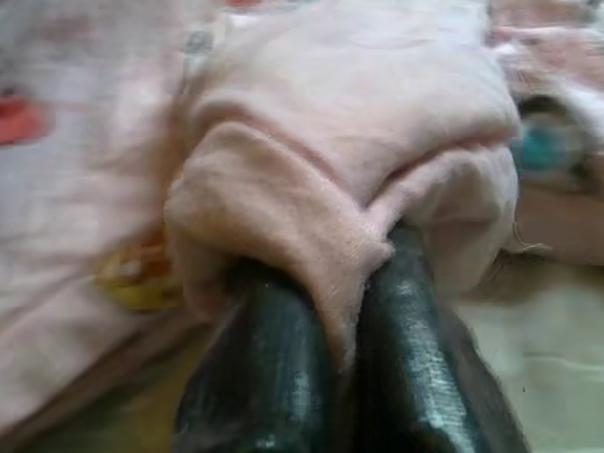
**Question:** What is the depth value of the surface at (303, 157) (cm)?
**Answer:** Looks like 8.2 centimeters.

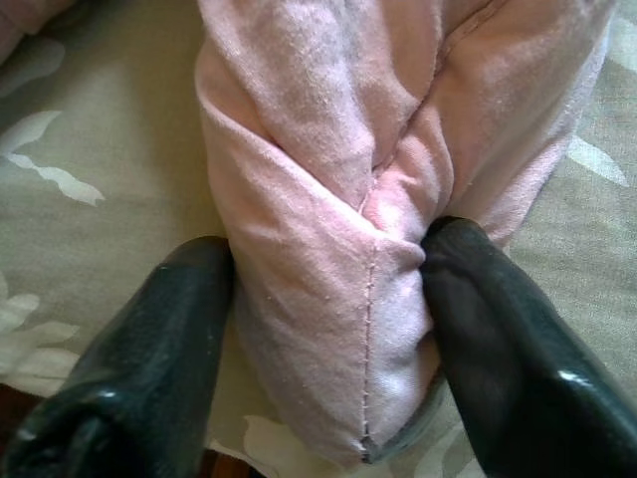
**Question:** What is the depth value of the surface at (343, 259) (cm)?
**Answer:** Looks like 7.3 centimeters.

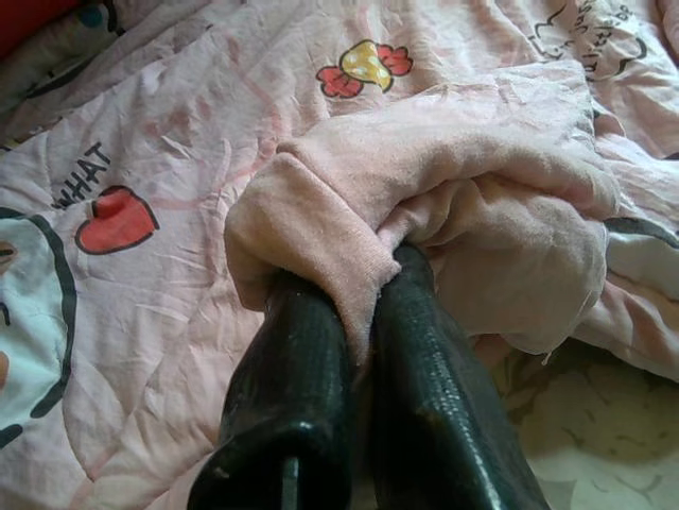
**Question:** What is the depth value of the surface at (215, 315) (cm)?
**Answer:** Looks like 29.5 centimeters.

